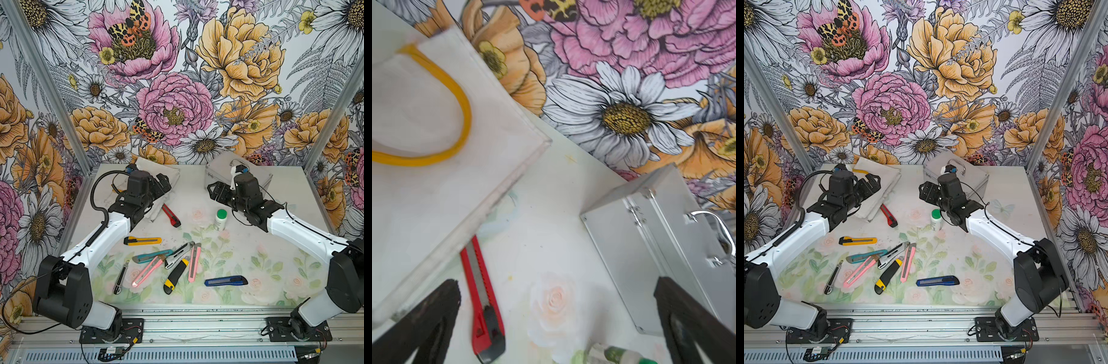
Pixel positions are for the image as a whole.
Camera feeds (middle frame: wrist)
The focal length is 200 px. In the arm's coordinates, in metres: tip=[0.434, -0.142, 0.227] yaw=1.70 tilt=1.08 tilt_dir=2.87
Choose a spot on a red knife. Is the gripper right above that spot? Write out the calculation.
Red knife: at (482, 299)
Spot straight below the gripper: (455, 290)
Offset right in the image: about 0.034 m
Offset up in the image: about -0.009 m
Image right, in the arm's axes = (cos(yaw), sin(yaw)) = (cos(1.70), sin(1.70)) = (-0.129, 0.992)
Image up, in the arm's axes = (-sin(yaw), cos(yaw)) = (-0.992, -0.129)
Move = offset right * image right + offset up * image up = 0.034 * (-0.129, 0.992) + (-0.009) * (-0.992, -0.129) = (0.005, 0.035) m
Target = tip + move = (0.434, -0.142) + (0.005, 0.035) = (0.439, -0.107) m
Distance to move = sqrt(0.005^2 + 0.035^2) = 0.035 m
Lined up (within 0.02 m)? 0.035 >= 0.02, so no
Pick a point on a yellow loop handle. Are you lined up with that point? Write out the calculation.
Yellow loop handle: at (426, 158)
Spot straight below the gripper: (455, 290)
Offset right in the image: about -0.070 m
Offset up in the image: about 0.141 m
Image right, in the arm's axes = (cos(yaw), sin(yaw)) = (cos(1.70), sin(1.70)) = (-0.129, 0.992)
Image up, in the arm's axes = (-sin(yaw), cos(yaw)) = (-0.992, -0.129)
Move = offset right * image right + offset up * image up = -0.070 * (-0.129, 0.992) + 0.141 * (-0.992, -0.129) = (-0.131, -0.088) m
Target = tip + move = (0.434, -0.142) + (-0.131, -0.088) = (0.303, -0.230) m
Distance to move = sqrt((-0.131)^2 + (-0.088)^2) = 0.158 m
Lined up (within 0.02 m)? 0.158 >= 0.02, so no
